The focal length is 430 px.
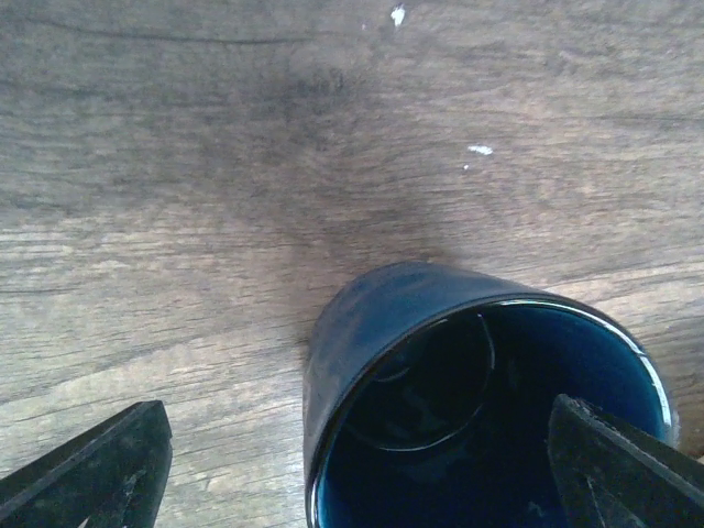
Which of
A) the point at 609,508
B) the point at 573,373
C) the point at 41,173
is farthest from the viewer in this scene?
the point at 41,173

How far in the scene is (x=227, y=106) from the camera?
0.16 meters

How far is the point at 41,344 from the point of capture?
156 millimetres

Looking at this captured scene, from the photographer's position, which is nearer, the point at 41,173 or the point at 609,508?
the point at 609,508

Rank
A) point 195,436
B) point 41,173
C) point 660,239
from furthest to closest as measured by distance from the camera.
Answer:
point 660,239 > point 195,436 > point 41,173

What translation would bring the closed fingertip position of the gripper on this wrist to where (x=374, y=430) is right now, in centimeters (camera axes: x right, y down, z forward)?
(0.7, 3.1, 7.9)

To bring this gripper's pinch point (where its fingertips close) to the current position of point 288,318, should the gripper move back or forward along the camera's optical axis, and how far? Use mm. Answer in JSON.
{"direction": "forward", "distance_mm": 75}

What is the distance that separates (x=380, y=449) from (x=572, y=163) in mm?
144

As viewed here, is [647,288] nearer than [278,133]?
No

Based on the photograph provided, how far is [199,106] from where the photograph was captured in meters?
0.15

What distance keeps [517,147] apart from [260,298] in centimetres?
12.1

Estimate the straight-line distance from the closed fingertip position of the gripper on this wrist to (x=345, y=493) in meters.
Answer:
0.05

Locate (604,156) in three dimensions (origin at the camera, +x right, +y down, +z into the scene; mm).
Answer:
(107, -48, 184)

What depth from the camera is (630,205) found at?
18.9 centimetres

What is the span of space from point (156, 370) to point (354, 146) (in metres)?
0.12

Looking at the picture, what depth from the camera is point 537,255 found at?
0.606ft

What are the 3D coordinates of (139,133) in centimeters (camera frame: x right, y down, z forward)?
(-7.8, -4.8, 15.3)

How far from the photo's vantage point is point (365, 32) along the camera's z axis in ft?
0.53

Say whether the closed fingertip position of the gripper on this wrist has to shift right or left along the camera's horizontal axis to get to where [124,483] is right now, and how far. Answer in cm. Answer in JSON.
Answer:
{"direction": "left", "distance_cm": 4.3}

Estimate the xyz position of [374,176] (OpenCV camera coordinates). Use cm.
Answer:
(0.7, -3.6, 16.9)

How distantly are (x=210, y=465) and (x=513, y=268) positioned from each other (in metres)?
0.15

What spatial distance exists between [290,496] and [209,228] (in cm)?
11.6

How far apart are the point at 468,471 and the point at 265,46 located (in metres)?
0.17

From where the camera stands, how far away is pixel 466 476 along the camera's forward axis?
15.5 centimetres

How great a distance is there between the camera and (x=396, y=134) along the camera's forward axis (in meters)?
0.17

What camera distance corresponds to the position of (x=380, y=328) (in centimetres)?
10.1

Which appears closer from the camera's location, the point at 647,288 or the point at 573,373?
the point at 573,373
